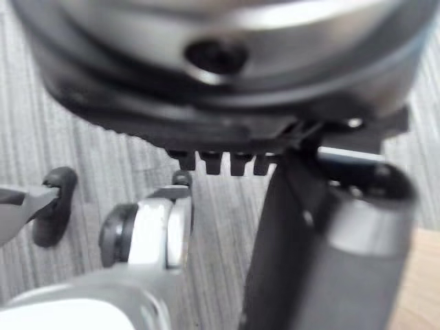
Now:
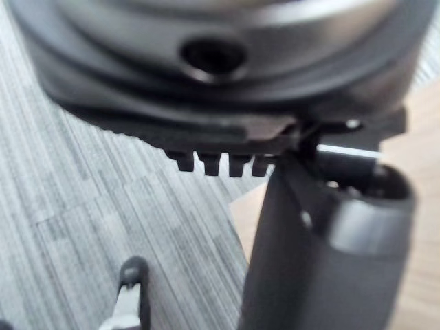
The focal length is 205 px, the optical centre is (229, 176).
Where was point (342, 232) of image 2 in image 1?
moved
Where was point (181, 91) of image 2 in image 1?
on the gripper
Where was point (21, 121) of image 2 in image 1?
hidden
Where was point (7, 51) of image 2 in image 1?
out of view
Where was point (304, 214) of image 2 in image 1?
on the gripper
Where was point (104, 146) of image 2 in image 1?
hidden
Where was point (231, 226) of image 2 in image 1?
hidden
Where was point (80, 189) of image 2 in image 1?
hidden
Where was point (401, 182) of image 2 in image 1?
on the gripper
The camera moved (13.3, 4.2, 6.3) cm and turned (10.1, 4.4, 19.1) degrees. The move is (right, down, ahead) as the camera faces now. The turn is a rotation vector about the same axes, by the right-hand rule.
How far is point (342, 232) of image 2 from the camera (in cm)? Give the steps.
In image 1: it moved, so can't triangulate
Depth ≈ 4.6 cm
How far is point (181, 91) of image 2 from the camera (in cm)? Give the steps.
In image 1: it moves with the camera, so can't triangulate
Depth ≈ 4.8 cm
